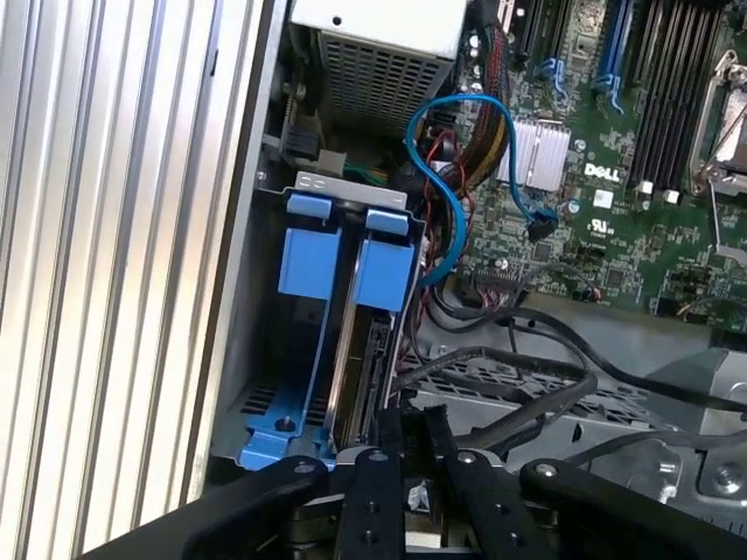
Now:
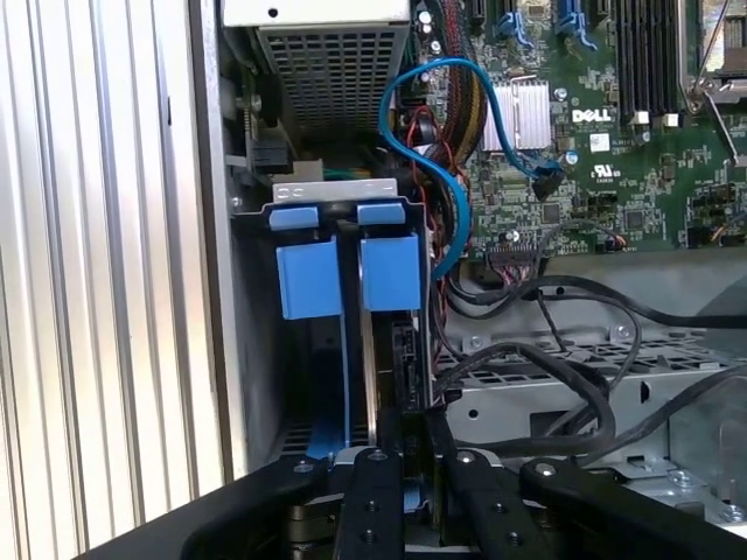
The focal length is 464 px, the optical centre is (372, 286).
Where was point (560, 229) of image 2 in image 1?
[546, 268]
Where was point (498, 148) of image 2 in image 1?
[509, 182]
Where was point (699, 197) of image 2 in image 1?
[678, 272]
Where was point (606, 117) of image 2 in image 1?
[615, 177]
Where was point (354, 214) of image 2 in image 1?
[363, 213]
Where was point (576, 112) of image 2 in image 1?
[589, 166]
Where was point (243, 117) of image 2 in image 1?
[286, 102]
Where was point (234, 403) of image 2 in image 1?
[216, 353]
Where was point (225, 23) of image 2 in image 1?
[292, 20]
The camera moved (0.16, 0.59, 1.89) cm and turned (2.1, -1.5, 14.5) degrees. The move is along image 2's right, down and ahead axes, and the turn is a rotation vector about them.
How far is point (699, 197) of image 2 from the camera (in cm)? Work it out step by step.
In image 1: (678, 272)
Lens distortion: small
Corrected for the turn = (678, 272) rotated by (-2.1, 1.5, -14.5) degrees = (683, 210)
Disparity in x = 683 - 699 = -16 px
Pixels from centre = 683 - 372 = 311 px
Depth = (focal length * move right - pixels from centre * move ahead) / disparity = (464 * 0.16 - 311 * 1.89) / (-16) = (74.24 - 587.79) / (-16) = -513.55 / (-16) = 32.1 cm
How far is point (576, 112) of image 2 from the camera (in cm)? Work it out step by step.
In image 1: (589, 166)
Lens distortion: small
Corrected for the turn = (589, 166) rotated by (-2.1, 1.5, -14.5) degrees = (566, 131)
Disparity in y = 131 - 112 = 19 px
Pixels from centre = 131 - 286 = -155 px
Depth = (focal length * move down - pixels from centre * move ahead) / disparity = (464 * 0.59 - (-155) * 1.89) / 19 = (273.76 - (-292.95)) / 19 = 566.71 / 19 = 29.8 cm
